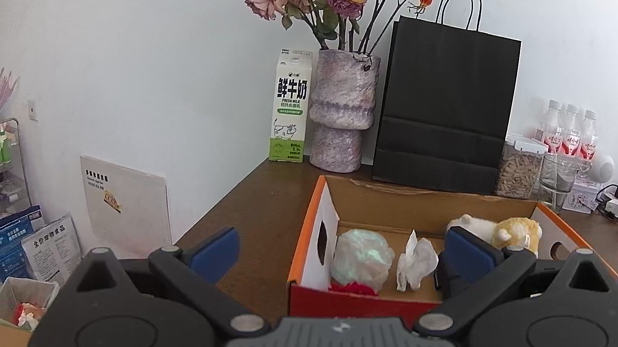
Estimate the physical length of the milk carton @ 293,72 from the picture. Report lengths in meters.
About 0.231 metres

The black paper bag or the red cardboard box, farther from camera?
The black paper bag

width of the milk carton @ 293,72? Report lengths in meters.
About 0.068 metres

